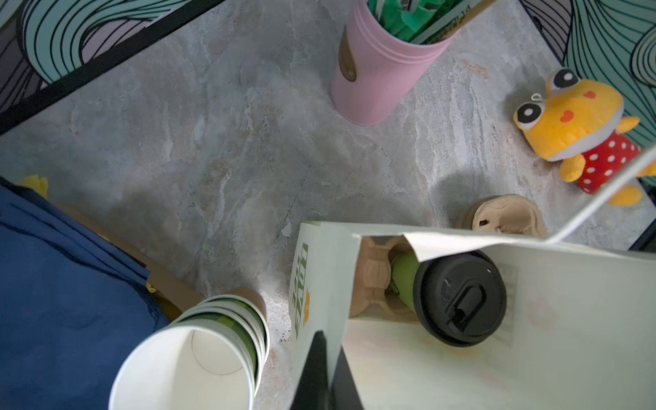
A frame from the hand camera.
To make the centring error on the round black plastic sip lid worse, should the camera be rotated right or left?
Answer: left
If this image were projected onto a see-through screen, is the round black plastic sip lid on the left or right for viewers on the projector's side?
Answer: right
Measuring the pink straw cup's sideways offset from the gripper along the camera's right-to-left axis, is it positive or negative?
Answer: negative
